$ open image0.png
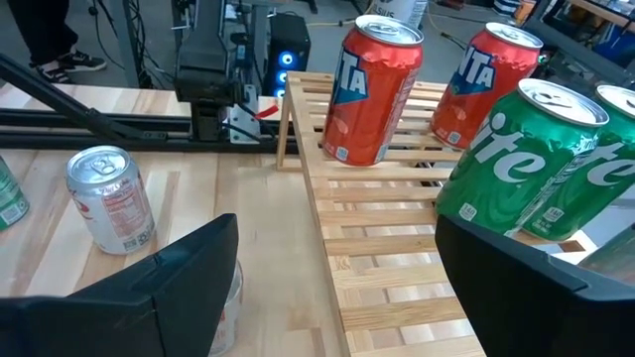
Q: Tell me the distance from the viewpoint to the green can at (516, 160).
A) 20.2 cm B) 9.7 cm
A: A
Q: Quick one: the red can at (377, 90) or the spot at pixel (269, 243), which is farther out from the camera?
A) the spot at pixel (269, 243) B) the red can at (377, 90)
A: A
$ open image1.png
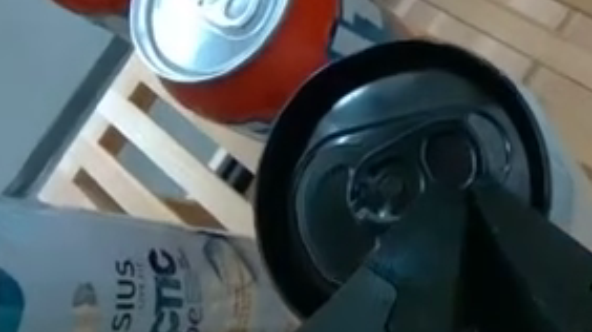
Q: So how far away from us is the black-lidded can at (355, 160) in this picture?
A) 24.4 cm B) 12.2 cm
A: B
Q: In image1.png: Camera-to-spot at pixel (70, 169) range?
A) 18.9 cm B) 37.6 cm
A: B
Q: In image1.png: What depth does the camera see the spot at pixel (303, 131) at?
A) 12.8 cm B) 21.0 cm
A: A
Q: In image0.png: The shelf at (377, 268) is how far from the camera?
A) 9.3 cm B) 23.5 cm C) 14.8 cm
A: B
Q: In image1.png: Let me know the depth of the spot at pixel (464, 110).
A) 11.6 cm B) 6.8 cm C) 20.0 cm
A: A
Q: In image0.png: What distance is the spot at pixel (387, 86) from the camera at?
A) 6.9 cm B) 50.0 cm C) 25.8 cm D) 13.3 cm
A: C
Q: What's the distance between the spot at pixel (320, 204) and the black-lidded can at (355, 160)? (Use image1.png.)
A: 1.0 cm
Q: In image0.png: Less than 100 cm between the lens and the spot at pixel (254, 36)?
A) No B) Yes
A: A
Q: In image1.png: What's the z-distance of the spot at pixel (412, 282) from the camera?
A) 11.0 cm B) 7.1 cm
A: B
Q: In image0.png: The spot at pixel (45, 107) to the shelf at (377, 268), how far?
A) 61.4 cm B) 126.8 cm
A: A
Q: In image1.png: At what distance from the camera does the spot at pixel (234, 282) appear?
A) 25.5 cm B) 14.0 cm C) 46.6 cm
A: A
